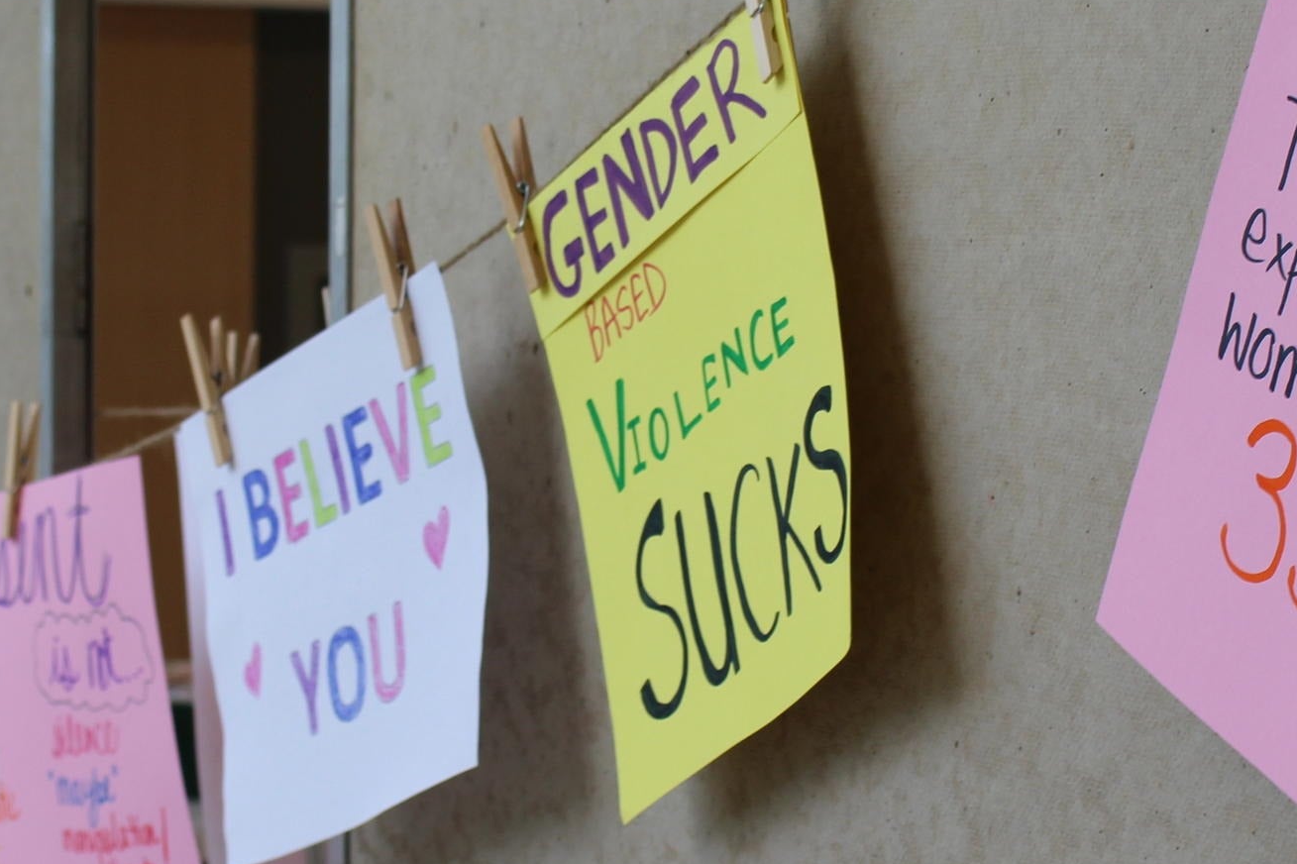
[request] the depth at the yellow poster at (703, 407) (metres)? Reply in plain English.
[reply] The yellow poster at (703, 407) has a depth from the camera of 1.5 metres.
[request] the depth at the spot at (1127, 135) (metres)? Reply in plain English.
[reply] The spot at (1127, 135) has a depth from the camera of 1.3 metres.
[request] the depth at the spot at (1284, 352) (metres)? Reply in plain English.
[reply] The spot at (1284, 352) has a depth from the camera of 1.3 metres.
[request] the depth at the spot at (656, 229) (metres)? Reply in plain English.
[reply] The spot at (656, 229) has a depth from the camera of 1.5 metres.
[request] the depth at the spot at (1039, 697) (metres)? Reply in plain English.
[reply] The spot at (1039, 697) has a depth from the camera of 1.4 metres.
